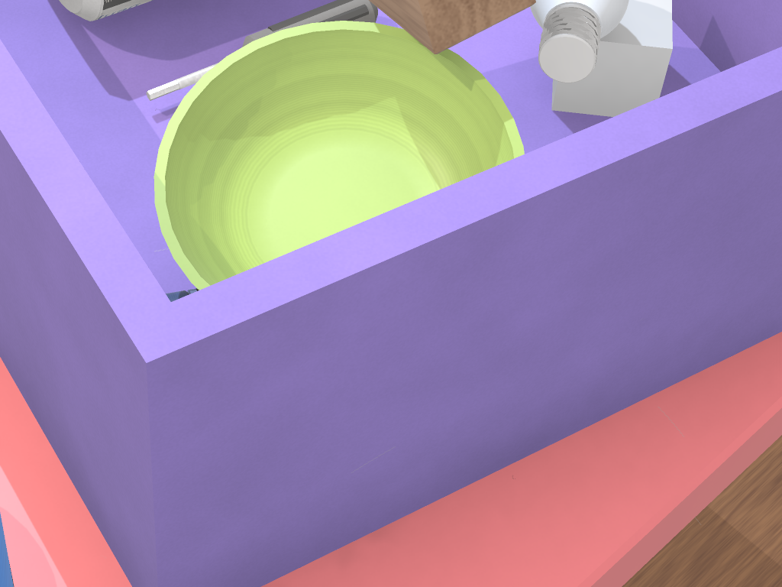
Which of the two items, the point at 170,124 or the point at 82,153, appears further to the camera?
the point at 82,153

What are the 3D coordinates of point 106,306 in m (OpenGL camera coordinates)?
(-0.059, -0.003, -0.391)

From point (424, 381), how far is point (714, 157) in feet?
0.287

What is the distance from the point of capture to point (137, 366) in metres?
0.387

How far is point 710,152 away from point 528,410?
0.091m

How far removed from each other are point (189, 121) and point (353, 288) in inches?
5.31

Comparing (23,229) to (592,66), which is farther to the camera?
(592,66)

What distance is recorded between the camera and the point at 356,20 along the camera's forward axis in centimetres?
59.5

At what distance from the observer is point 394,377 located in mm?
441

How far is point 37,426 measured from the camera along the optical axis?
0.511 metres

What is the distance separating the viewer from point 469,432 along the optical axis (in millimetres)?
485

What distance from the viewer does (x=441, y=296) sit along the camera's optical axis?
42.4 centimetres

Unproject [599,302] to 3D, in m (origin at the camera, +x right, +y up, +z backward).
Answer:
(0.052, -0.002, -0.470)

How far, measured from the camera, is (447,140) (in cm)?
53.0

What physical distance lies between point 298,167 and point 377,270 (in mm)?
137

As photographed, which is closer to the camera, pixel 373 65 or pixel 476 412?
pixel 476 412

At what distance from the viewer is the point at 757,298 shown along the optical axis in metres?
0.521

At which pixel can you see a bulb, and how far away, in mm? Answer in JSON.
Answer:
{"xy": [573, 34], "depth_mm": 525}
